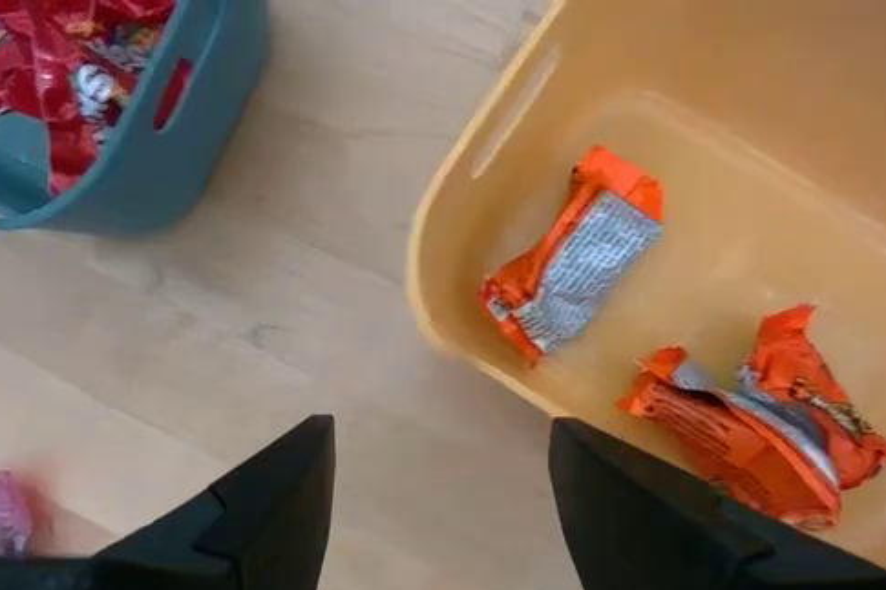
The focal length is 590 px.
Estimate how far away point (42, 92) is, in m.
0.224
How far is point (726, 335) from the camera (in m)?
0.216
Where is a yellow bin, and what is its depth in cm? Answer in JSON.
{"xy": [786, 106], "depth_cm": 19.6}
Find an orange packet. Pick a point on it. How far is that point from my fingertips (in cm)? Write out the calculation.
Where the fingertips would meet: pixel (449, 433), depth ≈ 10.9 cm
Orange packet: pixel (786, 373), depth ≈ 19.2 cm
Ahead = object depth - fingertip depth = 19.2 - 10.9 = 8.3 cm
Right of the fingertips ≈ 11.9 cm
Down from the fingertips ≈ -0.5 cm
Distance = √(ahead² + right² + down²) = √(8.3² + 11.9² + (-0.5)²) = 14.5 cm
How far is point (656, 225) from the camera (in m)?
0.205
